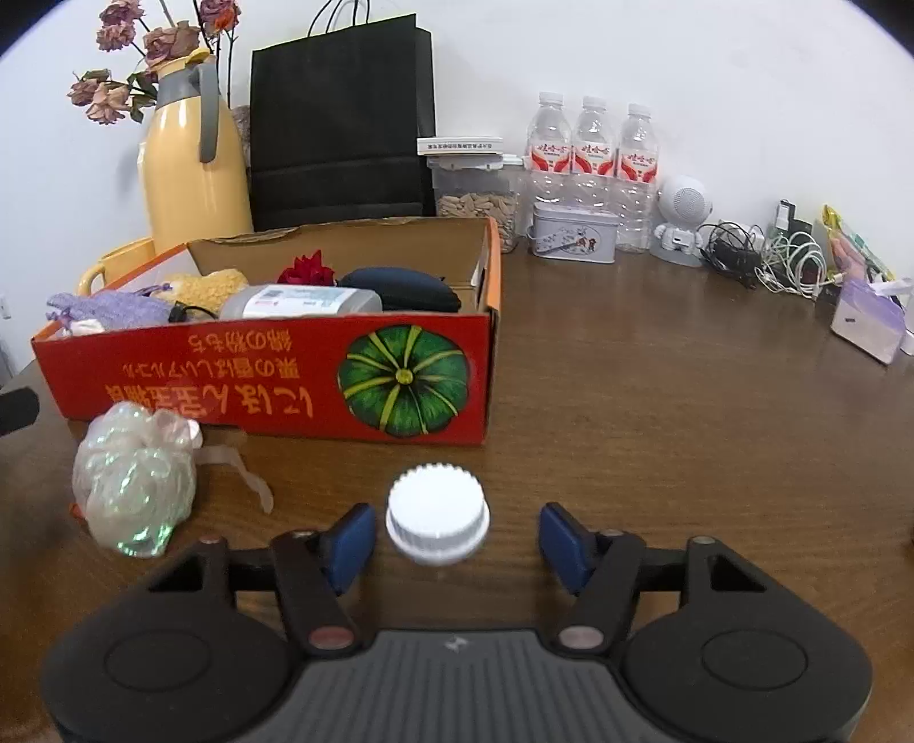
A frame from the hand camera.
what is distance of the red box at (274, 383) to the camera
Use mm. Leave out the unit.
189
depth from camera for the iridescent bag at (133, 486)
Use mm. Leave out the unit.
128
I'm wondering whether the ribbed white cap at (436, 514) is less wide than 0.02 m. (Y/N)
N.
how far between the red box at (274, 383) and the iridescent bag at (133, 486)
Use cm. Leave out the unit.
8.4
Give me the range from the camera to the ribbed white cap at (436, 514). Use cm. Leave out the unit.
15.3
